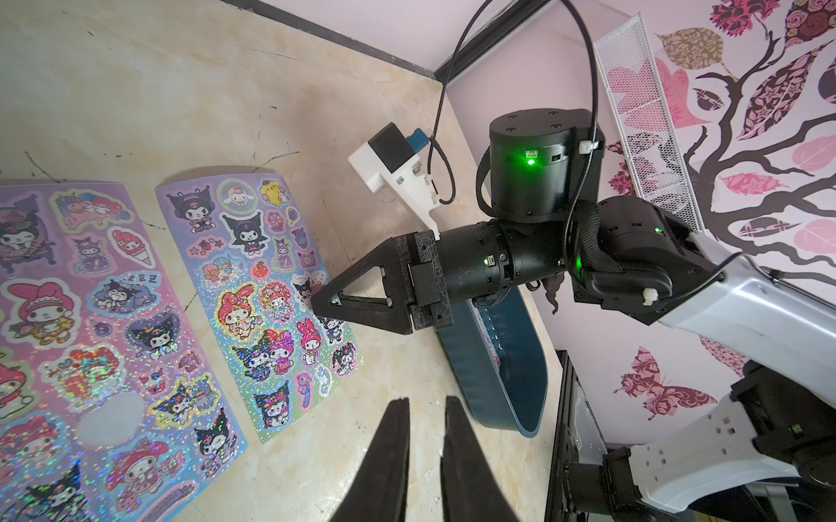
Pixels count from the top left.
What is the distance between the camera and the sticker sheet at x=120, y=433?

Its depth is about 142mm.

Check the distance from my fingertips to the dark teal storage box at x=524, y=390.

Distance is 398mm.

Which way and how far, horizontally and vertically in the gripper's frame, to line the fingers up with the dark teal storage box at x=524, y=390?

Move 153mm to the right and 281mm down.

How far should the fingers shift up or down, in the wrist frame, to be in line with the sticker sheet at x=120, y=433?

Estimate: 51mm down.

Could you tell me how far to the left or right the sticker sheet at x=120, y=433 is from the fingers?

Maybe 146mm to the left.

